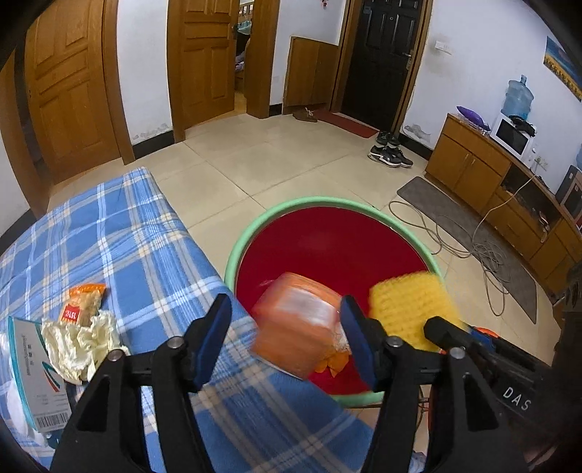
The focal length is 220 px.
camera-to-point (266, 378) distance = 13.5 cm.
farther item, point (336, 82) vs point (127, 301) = Point (336, 82).
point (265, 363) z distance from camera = 14.3 cm.
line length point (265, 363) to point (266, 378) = 1.1 cm.
